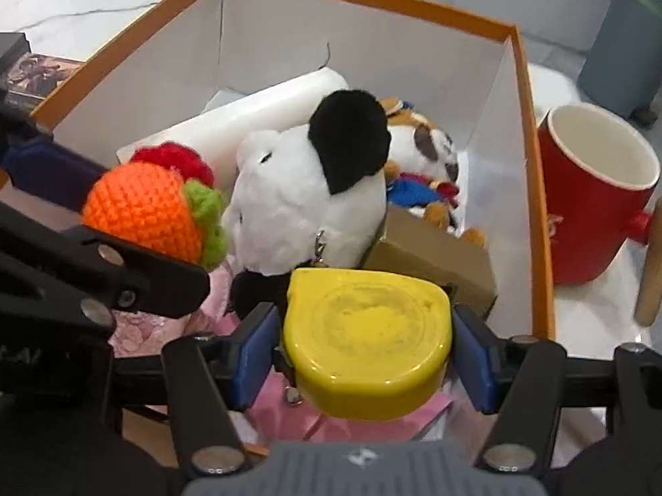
Q: With +z pointing forward from the camera, does the brown-and-white plush @ <420, 142> have the greater z coordinate compared with the white-and-black plush @ <307, 187>?
A: yes
Q: If the camera moved only as far as the yellow tape measure is away, would it still fall short of the white-and-black plush @ <307, 187>?
A: yes
Q: If you scanned the image starting at its left edge, which would you reach last, the white-and-black plush @ <307, 187> or the brown-and-white plush @ <420, 142>?
A: the brown-and-white plush
Q: When the white-and-black plush @ <307, 187> is pulled away from the brown-and-white plush @ <420, 142>, which side of the white-and-black plush @ <307, 187> goes last, left or right?
A: right
Q: With fake shallow focus locked on the nearest part of the scene, which of the brown-and-white plush @ <420, 142> or the yellow tape measure would look softer?
A: the brown-and-white plush
Q: If the photo were read like a map with north at the top, which of the yellow tape measure or the white-and-black plush @ <307, 187> would be further south?
A: the yellow tape measure
